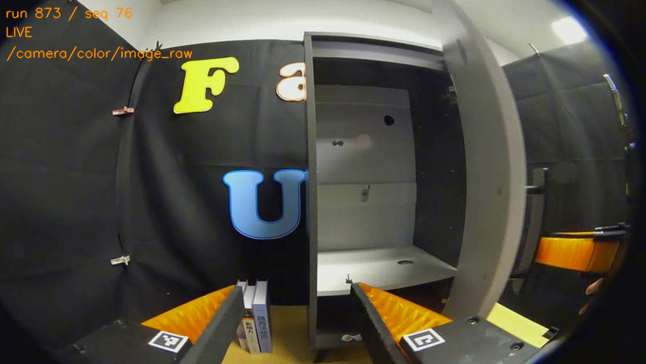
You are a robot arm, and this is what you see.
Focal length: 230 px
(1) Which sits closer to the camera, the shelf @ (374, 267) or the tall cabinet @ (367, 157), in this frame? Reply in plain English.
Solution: The shelf, by the look of it.
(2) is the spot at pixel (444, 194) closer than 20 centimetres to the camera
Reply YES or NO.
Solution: NO
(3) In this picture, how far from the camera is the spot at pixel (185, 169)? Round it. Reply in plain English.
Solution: I'd estimate 76 centimetres.
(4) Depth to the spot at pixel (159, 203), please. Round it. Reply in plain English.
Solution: 72 centimetres or so.
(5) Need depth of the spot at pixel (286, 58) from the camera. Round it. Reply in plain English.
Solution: The depth is 89 centimetres.
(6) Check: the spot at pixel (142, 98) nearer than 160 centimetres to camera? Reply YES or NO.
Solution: YES
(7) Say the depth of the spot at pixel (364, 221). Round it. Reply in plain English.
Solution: Around 68 centimetres.
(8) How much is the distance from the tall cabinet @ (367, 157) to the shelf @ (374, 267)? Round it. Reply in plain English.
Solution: The distance is about 36 centimetres.
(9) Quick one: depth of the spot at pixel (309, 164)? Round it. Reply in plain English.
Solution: About 40 centimetres from the camera.
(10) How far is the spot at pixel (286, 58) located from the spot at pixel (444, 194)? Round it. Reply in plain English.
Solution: Looks like 90 centimetres.
